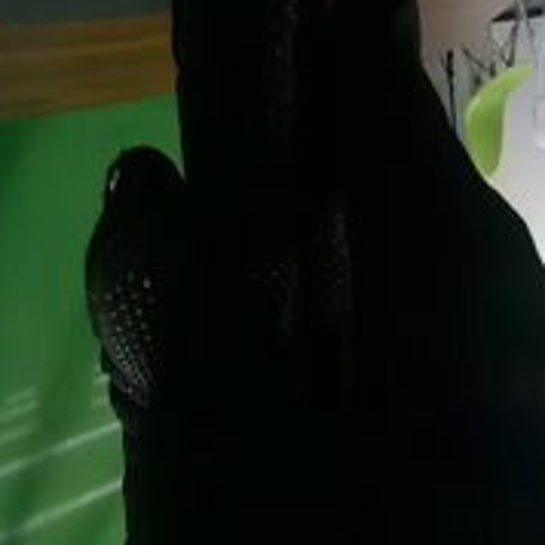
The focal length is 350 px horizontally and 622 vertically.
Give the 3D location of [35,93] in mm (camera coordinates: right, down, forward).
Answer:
(-220, -94, 330)

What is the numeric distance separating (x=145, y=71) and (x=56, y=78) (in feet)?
0.245

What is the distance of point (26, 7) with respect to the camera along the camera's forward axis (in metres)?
0.241

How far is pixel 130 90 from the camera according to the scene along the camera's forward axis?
1.188 feet

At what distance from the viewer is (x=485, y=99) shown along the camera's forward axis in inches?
95.31

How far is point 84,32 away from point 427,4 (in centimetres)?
33.1

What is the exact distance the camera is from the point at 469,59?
2.476m

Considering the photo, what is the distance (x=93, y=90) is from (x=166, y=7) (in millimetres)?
120

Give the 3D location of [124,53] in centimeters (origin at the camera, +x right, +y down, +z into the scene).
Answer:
(-13.0, -10.8, 30.8)

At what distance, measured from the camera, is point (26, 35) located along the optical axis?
0.864 ft

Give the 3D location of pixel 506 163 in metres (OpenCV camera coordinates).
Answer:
(1.843, -0.481, 2.593)

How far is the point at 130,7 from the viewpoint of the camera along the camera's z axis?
0.262 m

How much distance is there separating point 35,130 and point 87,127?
5.1 centimetres

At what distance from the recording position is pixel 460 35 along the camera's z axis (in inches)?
17.53

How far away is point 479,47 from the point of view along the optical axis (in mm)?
2445

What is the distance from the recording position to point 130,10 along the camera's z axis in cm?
26.4
